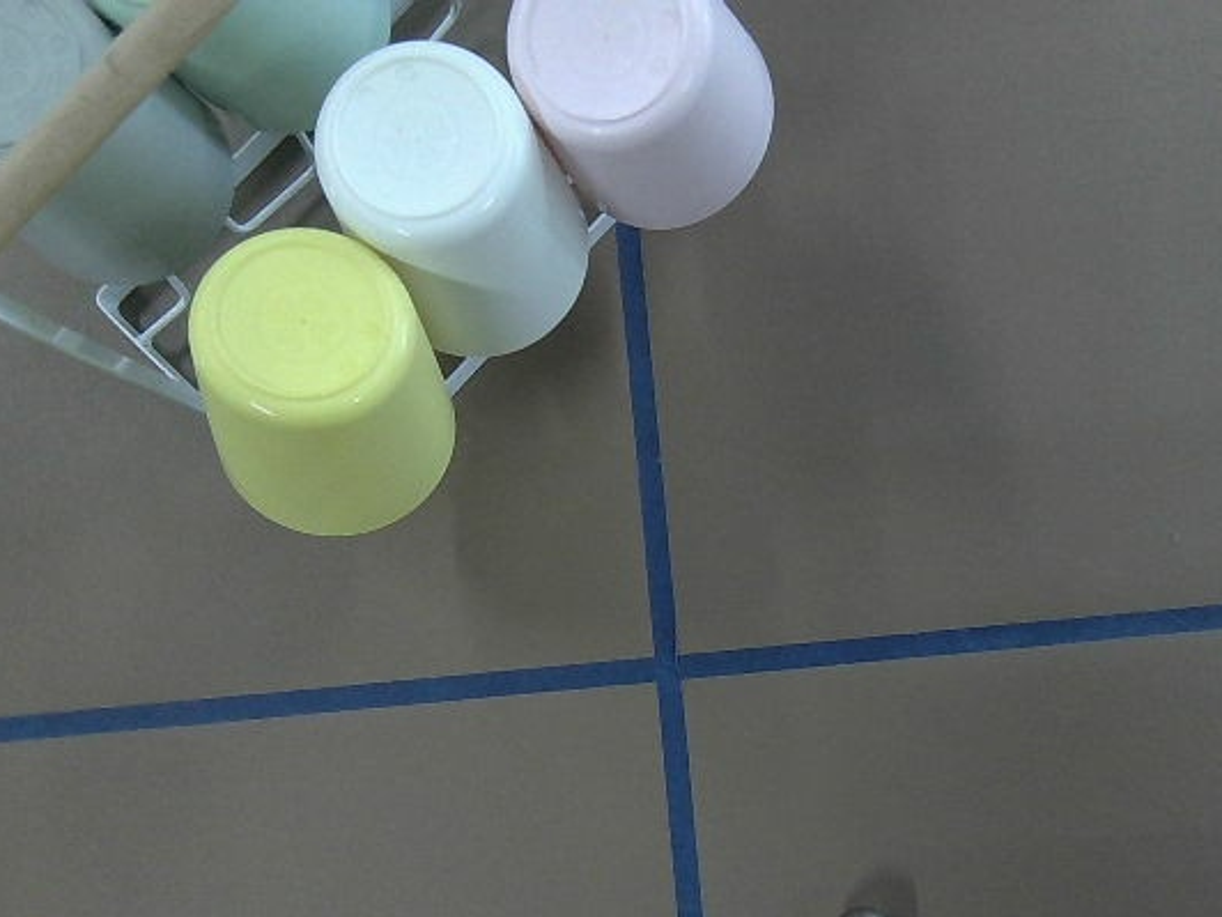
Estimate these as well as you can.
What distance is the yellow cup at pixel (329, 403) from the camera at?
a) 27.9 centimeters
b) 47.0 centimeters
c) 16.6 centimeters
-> a)
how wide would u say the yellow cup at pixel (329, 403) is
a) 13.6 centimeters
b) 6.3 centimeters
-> b)
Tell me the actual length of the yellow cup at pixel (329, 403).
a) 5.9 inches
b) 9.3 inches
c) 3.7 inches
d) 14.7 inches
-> c)
